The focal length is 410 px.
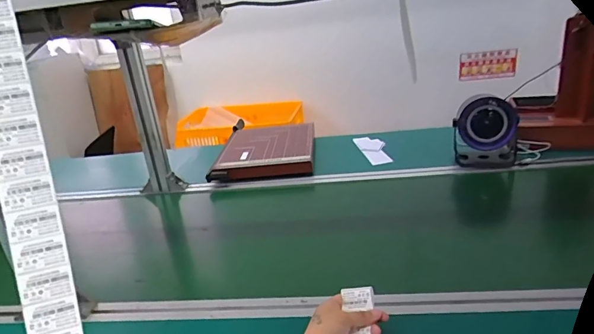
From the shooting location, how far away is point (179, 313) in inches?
23.91

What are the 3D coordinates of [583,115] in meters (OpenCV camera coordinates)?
(0.713, -0.128, 1.032)

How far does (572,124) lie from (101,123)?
2.259m

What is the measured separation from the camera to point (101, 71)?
2.289 meters

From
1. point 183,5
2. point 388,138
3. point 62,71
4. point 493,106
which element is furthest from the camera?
point 62,71

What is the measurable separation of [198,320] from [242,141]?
2.142ft

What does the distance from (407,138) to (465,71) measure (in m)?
1.393

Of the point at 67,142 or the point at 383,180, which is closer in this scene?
the point at 383,180

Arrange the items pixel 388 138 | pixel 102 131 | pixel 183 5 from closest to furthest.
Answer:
pixel 183 5, pixel 388 138, pixel 102 131

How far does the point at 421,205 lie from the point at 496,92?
1.787m

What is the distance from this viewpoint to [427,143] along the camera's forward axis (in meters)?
1.112

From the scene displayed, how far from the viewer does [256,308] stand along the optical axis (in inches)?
23.46

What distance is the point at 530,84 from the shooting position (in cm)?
114.2

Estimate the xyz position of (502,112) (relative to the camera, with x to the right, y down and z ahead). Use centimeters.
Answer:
(45.7, -12.2, 92.2)

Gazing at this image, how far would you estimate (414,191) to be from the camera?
97.6 cm

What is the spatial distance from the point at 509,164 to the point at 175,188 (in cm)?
78.8

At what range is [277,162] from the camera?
102.1cm

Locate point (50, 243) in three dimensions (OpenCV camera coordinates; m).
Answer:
(-0.208, 0.065, 0.349)

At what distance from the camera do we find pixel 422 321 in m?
0.559

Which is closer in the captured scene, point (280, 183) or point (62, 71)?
point (280, 183)

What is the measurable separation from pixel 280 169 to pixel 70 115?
1699 mm

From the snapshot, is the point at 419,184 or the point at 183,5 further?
the point at 419,184

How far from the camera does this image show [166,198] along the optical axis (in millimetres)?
1011
